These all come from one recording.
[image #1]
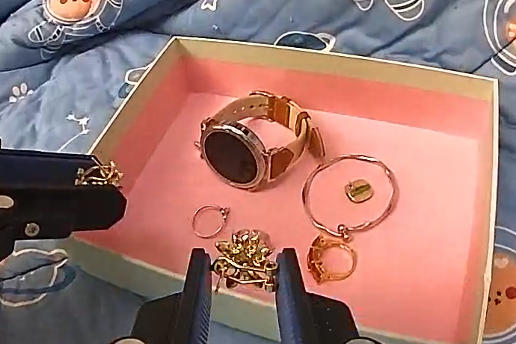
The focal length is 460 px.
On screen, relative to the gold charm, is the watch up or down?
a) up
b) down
a
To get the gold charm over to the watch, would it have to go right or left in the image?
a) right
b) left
b
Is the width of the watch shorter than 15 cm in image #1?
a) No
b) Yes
b
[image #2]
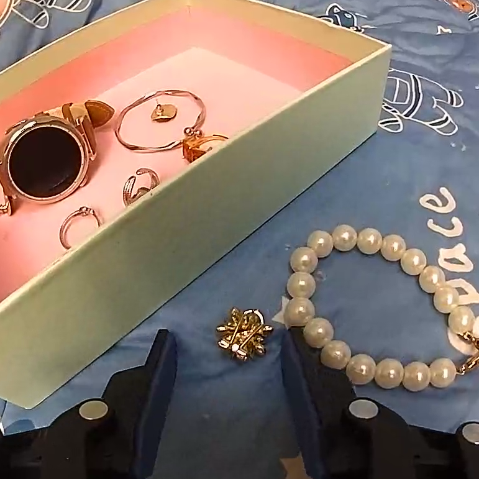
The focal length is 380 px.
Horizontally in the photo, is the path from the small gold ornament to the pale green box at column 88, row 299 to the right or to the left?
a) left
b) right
a
